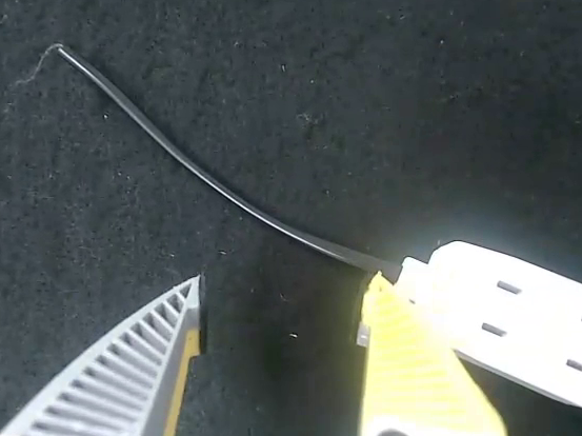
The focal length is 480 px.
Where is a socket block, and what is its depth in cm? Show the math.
Position in the image: (517, 320)
Edge pixels: (488, 369), (530, 263)
Apparent span = √((530 − 488)² + (369 − 263)²) = 114 px
True span ≈ 2.9 cm
Depth = focal length × true span ÷ apparent span = 480 × 2.9 ÷ 114 = 12.2 cm
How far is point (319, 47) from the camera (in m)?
0.159
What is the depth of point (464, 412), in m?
0.079
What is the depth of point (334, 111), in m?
0.155
